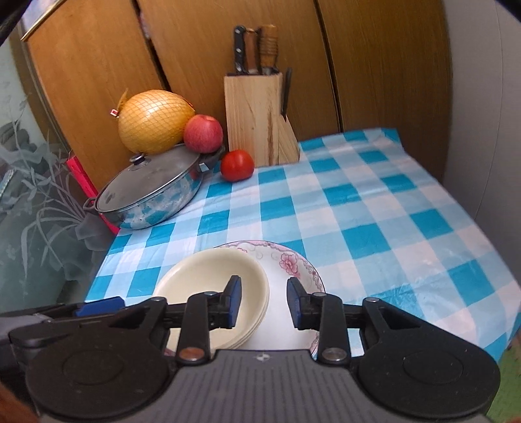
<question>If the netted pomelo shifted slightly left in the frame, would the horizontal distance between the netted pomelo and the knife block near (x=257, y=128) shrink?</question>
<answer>no</answer>
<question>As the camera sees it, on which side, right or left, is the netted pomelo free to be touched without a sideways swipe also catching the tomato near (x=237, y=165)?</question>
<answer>left</answer>
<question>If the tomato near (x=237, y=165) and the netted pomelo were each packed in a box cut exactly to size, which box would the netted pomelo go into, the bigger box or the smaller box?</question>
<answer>the bigger box</answer>
